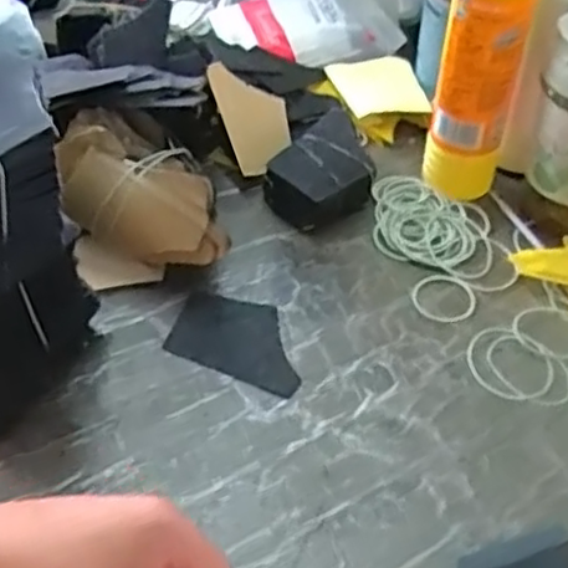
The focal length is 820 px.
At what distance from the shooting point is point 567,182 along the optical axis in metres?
0.562

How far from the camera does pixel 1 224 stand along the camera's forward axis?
39.6 cm

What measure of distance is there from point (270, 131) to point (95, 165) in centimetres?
16.6

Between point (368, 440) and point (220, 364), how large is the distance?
103 mm

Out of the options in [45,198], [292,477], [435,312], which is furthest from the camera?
[435,312]

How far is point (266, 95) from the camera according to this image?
64.4cm

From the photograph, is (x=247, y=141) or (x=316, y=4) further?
(x=316, y=4)

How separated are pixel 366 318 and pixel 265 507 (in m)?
0.150

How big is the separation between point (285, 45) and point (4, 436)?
431 millimetres

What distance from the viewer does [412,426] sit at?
1.623 ft

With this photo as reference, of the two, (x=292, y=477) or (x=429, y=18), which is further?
(x=429, y=18)

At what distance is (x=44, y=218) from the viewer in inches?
16.41

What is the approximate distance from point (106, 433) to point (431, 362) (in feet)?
0.671

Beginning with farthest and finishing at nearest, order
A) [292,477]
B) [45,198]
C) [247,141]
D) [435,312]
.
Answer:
[247,141] → [435,312] → [292,477] → [45,198]

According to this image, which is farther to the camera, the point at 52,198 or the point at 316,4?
the point at 316,4

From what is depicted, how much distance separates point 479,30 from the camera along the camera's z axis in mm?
523

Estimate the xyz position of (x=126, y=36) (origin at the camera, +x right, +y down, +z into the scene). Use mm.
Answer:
(-121, -189, 610)

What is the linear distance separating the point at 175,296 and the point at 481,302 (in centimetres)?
20.6

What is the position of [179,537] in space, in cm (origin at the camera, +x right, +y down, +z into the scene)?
(-4.2, 10.2, 34.0)

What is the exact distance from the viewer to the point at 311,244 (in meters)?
0.596

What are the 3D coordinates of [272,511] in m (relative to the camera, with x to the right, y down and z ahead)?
(-0.006, 0.122, 0.455)

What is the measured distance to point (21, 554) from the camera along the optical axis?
312 mm

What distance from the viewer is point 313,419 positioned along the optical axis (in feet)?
1.623
